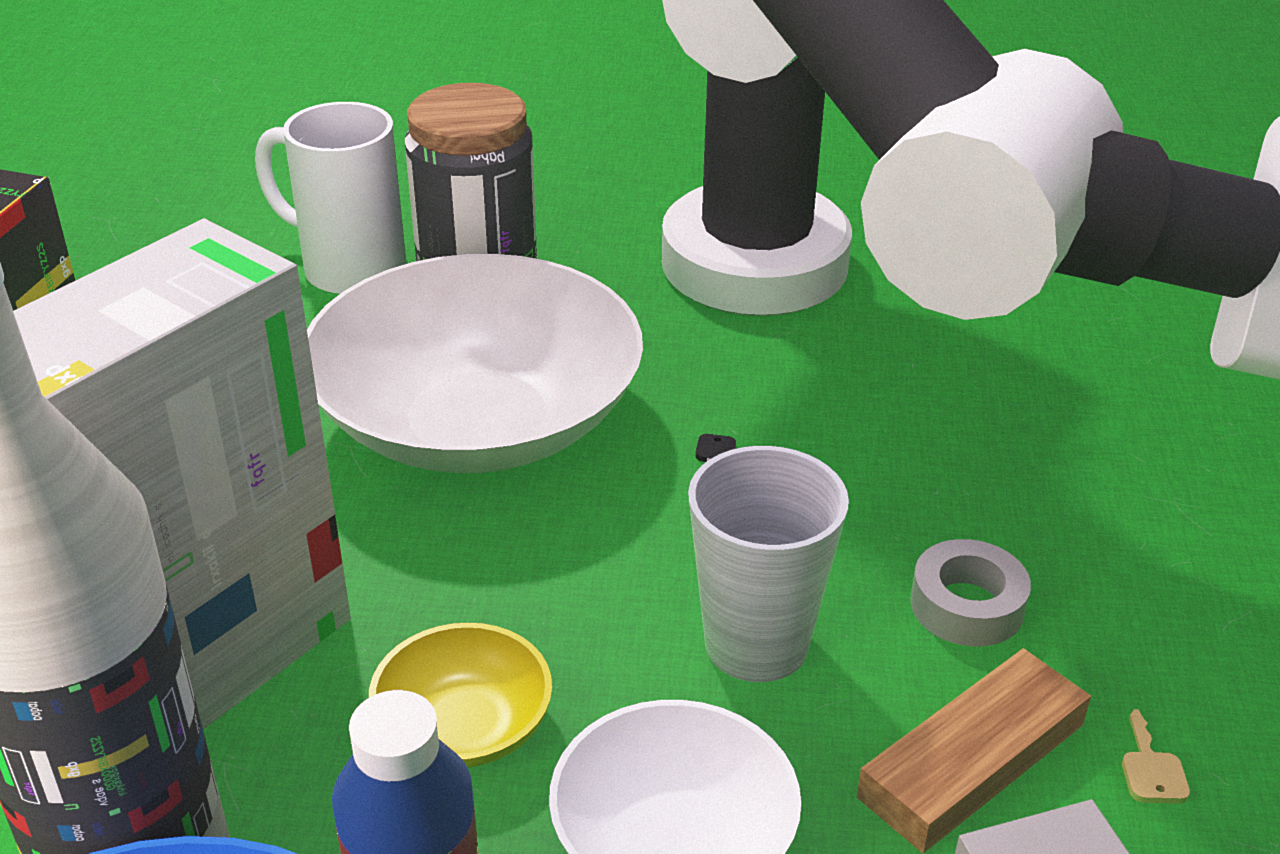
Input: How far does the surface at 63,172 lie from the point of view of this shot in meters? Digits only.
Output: 1.088
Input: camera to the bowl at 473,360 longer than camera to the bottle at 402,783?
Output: yep
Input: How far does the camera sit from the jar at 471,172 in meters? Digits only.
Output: 0.894
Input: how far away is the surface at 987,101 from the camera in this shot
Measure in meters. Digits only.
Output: 0.679
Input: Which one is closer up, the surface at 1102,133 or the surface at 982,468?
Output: surface at 1102,133
